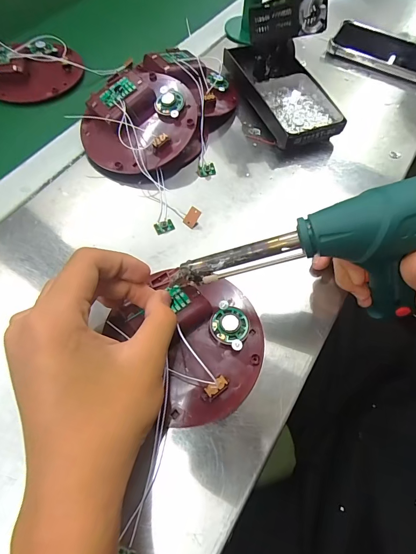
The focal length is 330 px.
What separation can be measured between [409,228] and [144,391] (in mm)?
173

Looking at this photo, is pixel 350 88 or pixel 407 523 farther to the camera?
pixel 350 88

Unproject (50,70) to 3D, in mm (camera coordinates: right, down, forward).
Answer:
(-191, -251, 397)

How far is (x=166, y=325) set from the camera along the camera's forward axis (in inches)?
8.19

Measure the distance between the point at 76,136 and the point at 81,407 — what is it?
29.8 centimetres

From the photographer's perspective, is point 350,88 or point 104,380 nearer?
point 104,380

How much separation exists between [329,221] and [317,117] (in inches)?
9.22

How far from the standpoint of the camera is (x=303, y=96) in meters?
0.39

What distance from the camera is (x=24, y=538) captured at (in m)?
0.15

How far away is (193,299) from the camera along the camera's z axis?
0.25m

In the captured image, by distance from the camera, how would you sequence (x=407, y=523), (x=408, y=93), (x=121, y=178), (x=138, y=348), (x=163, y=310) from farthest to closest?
(x=408, y=93), (x=121, y=178), (x=407, y=523), (x=163, y=310), (x=138, y=348)

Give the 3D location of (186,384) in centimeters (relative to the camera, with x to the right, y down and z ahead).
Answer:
(-1.6, 7.8, 23.7)

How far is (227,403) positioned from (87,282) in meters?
0.13

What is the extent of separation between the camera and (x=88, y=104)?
341 millimetres

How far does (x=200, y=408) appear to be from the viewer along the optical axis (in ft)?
0.76

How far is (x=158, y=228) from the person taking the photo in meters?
0.31

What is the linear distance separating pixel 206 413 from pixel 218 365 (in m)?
0.03

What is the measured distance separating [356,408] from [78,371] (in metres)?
0.28

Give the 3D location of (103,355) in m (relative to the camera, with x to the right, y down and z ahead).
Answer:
(-0.056, 0.042, 0.175)

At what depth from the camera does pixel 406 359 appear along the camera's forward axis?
355 mm

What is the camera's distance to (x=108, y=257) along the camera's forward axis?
20.2 cm

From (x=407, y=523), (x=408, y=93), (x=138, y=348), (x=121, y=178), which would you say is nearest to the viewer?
(x=138, y=348)

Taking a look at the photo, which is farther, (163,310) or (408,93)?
(408,93)
